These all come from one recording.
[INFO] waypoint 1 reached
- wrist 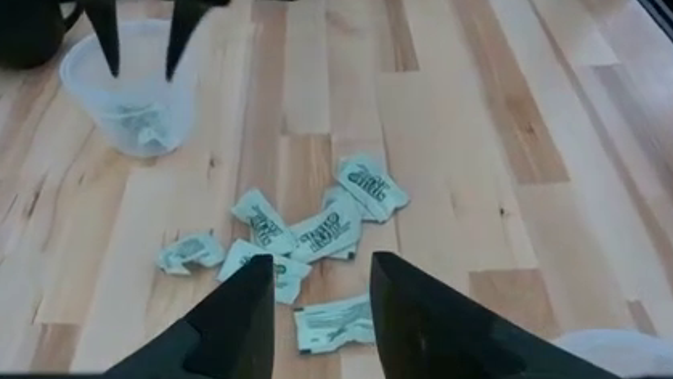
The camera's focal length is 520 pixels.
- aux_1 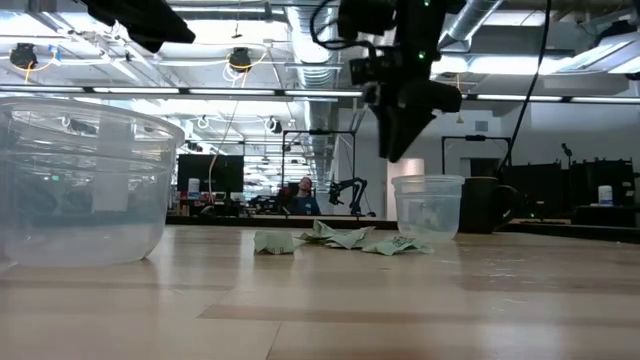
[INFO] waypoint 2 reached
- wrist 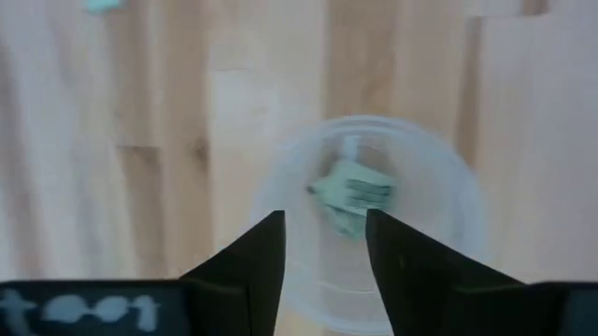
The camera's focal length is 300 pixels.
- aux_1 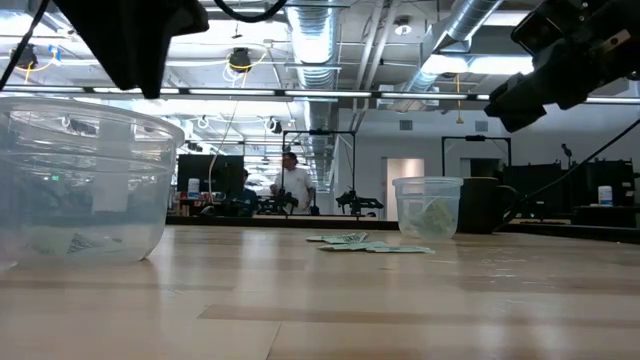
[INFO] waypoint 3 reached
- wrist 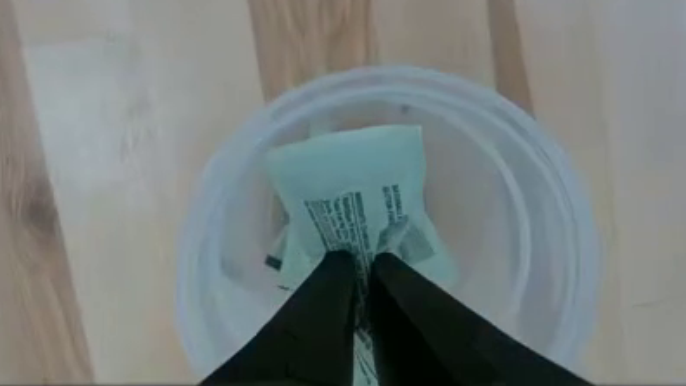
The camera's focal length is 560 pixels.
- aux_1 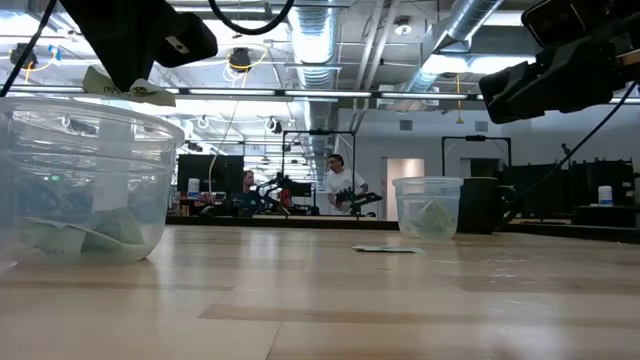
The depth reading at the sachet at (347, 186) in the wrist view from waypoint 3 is 126 mm.
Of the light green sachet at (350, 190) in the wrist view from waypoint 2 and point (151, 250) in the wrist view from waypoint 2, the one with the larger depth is point (151, 250) in the wrist view from waypoint 2.
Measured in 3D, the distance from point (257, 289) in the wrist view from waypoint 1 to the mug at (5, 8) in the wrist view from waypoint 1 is 558 mm.
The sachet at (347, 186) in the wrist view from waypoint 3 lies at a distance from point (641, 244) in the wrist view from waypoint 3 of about 169 mm.
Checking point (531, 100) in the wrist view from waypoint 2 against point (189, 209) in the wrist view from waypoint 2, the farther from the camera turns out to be point (189, 209) in the wrist view from waypoint 2.
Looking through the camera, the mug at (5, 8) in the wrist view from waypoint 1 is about 492 mm away.
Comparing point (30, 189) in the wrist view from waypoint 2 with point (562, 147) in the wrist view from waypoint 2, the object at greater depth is point (30, 189) in the wrist view from waypoint 2.
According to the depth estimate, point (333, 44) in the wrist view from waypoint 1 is 552 mm from the camera.
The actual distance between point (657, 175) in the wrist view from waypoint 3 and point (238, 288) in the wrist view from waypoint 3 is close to 182 mm.
